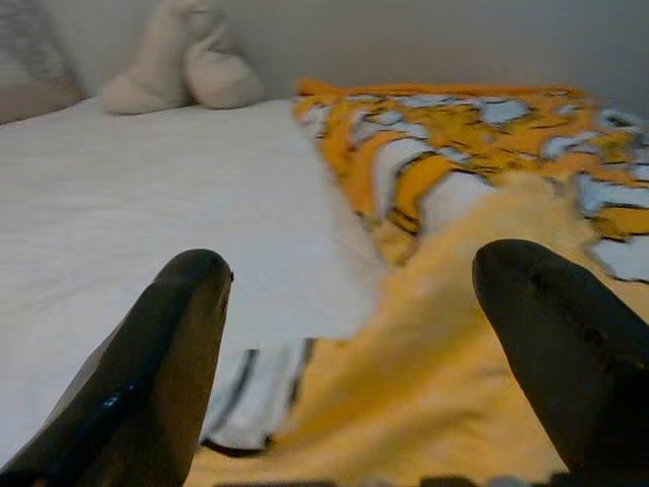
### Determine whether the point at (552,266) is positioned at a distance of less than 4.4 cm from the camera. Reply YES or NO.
NO.

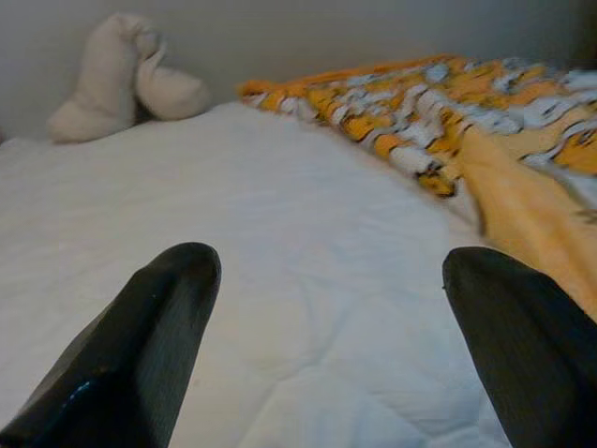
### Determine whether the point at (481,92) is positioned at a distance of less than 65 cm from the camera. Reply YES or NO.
NO.

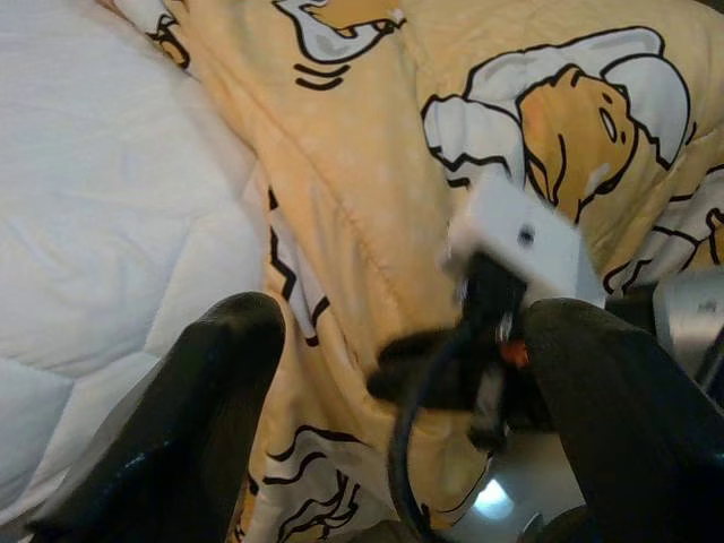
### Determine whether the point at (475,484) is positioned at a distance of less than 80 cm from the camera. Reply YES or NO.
YES.

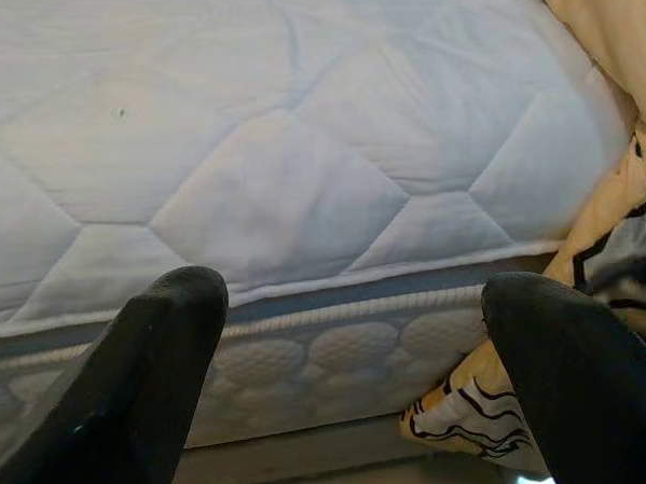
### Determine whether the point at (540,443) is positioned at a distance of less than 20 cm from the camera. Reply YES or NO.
YES.

